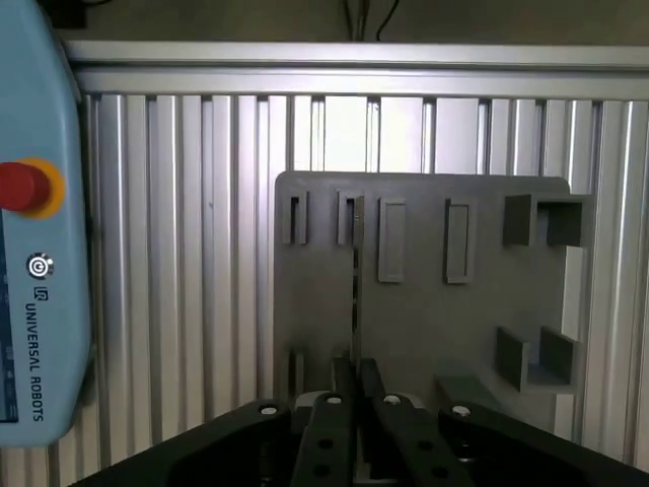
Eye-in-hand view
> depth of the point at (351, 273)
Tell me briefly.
I'd estimate 28.3 centimetres.
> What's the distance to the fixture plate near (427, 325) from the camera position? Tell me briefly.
Close to 28.5 centimetres.
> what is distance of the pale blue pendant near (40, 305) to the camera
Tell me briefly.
Maybe 25.6 centimetres.
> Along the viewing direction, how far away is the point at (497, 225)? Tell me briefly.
Maybe 28.0 centimetres.
